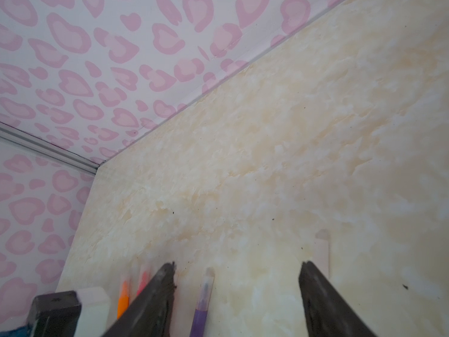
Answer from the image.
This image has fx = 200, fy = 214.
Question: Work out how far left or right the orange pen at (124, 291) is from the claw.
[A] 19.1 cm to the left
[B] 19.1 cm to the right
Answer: A

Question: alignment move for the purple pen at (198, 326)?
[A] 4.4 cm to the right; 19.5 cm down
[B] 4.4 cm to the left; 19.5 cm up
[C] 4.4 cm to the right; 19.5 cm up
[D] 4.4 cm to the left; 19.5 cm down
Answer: D

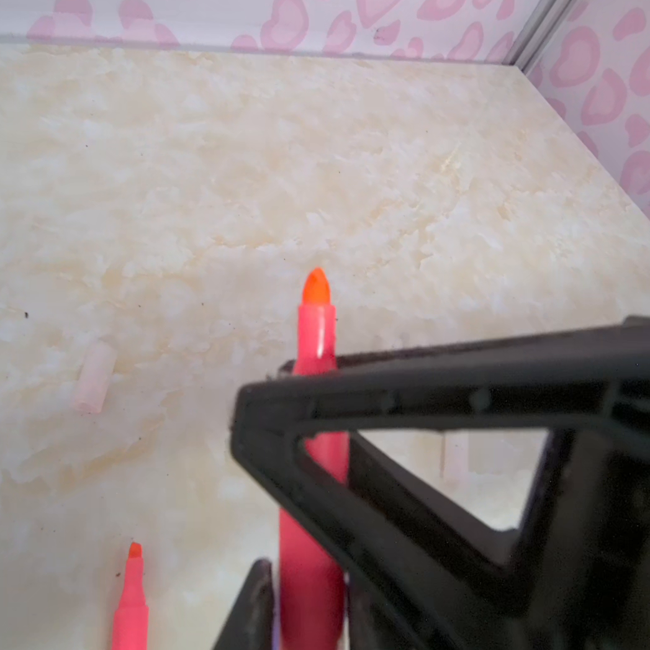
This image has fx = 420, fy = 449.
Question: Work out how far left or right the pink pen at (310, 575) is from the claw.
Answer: 0.1 cm to the right

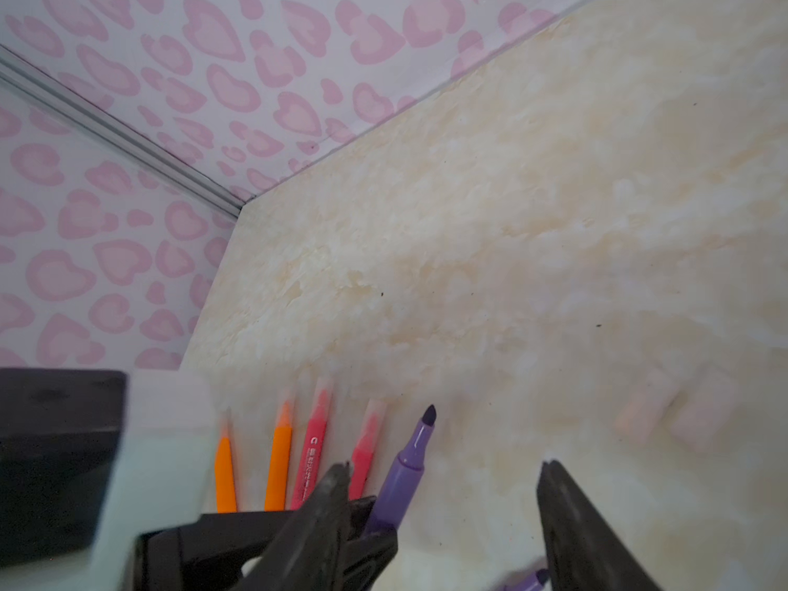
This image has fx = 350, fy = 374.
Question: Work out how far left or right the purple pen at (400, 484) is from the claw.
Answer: 1.8 cm to the left

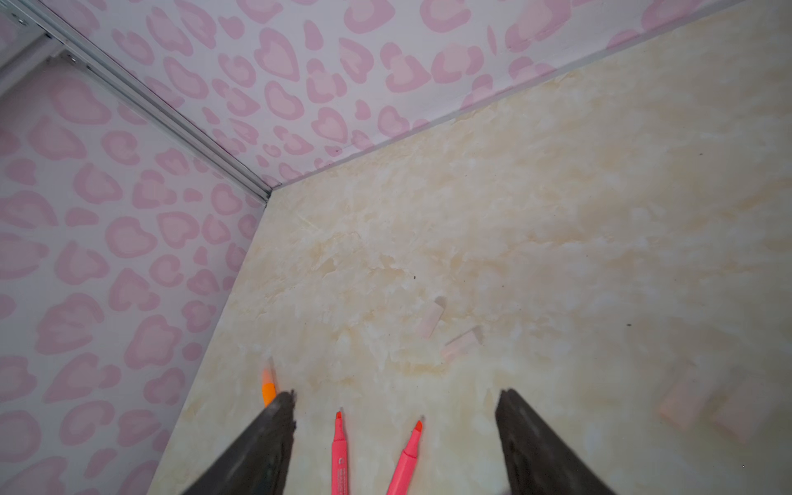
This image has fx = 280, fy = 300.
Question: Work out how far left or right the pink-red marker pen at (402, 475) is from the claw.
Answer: 0.9 cm to the right

